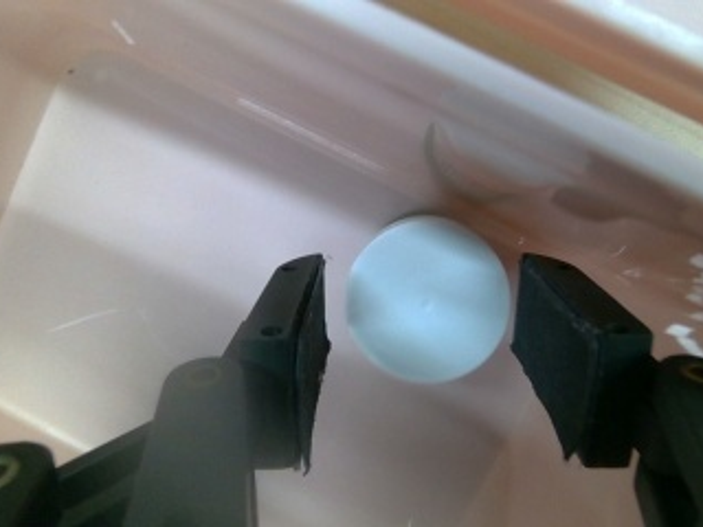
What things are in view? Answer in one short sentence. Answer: A pale blue-white disc, a shiny pinkish-white container and two black gripper jaws are in view.
What distance is the spot at pixel x=266, y=334 from the camera at? In cm, please. Tell me briefly. Answer: It's roughly 7.7 centimeters from the lens.
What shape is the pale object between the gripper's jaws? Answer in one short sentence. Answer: It is round, like a disc.
Out of the round white cap @ x=427, y=299 and the spot at pixel x=480, y=468, which one is the farther away? Tell me briefly. Answer: The spot at pixel x=480, y=468 is further away.
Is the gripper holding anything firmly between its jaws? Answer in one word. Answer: No
Between the spot at pixel x=609, y=310 and the spot at pixel x=523, y=34, which is further from where the shot was taken? Tell me briefly. Answer: The spot at pixel x=523, y=34, I'd say.
Depth reading at the spot at pixel x=97, y=148? In cm, please. Tell me briefly. Answer: The depth is 17.4 centimeters.
